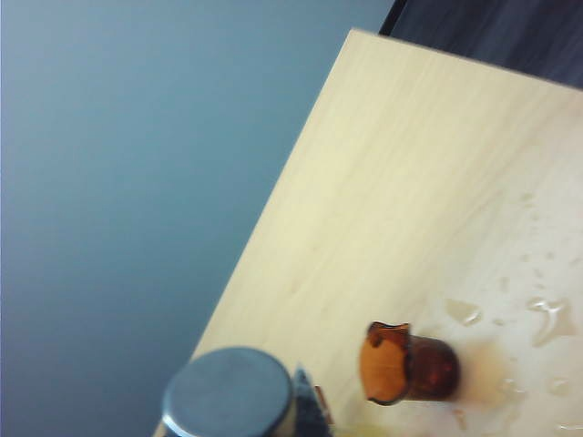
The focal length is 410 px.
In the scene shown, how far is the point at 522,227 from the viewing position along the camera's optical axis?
32.4 cm

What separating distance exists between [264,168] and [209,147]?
0.899 feet

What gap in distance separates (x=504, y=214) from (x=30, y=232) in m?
1.748

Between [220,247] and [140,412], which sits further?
[140,412]

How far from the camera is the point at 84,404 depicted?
218.6 cm

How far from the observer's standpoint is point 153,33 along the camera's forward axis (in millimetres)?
1453

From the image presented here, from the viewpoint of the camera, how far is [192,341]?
2.260 metres

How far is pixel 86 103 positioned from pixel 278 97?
28.54 inches

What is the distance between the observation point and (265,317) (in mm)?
625

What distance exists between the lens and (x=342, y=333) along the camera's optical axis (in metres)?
0.470

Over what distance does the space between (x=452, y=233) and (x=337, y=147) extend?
0.244m

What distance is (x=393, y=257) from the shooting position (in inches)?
16.96

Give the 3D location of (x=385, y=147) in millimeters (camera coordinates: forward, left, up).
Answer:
(487, -105, 83)

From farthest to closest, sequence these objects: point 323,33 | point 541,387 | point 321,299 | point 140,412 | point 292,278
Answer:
point 140,412 > point 323,33 > point 292,278 > point 321,299 > point 541,387

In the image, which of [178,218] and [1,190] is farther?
[178,218]

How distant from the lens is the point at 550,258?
11.80 inches

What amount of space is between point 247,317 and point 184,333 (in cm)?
167.1

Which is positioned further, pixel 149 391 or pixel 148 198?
pixel 149 391

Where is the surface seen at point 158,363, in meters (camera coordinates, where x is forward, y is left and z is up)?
(2.255, 0.746, -0.794)

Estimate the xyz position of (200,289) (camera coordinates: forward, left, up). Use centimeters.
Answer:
(207.0, 47.9, -35.9)

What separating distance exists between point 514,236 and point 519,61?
112.0cm

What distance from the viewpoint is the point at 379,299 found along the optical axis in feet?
1.422

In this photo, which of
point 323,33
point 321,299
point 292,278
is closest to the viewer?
point 321,299
